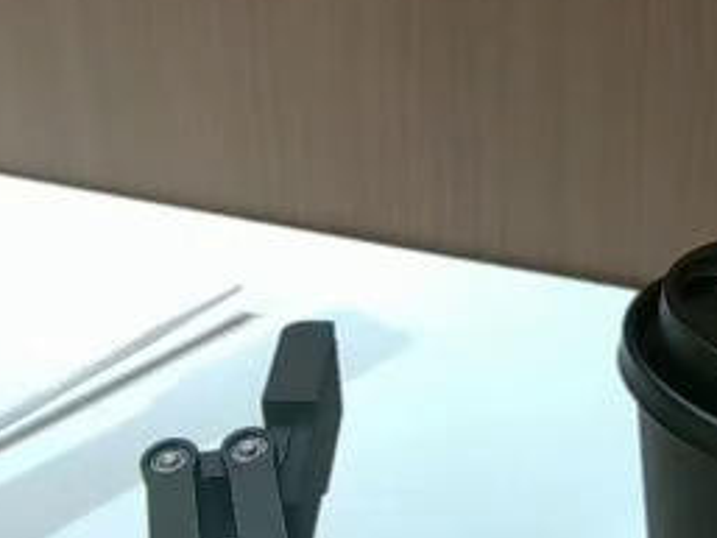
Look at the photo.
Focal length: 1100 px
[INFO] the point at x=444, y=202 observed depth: 50.7 centimeters
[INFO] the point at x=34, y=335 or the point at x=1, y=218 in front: the point at x=34, y=335
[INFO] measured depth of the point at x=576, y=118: 45.8 centimeters
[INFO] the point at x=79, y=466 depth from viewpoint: 40.9 centimeters
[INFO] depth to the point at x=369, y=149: 51.0 centimeters
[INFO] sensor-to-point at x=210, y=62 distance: 52.3 centimeters
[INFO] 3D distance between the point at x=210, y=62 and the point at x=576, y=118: 17.8 centimeters
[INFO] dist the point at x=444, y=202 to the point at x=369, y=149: 4.3 centimeters
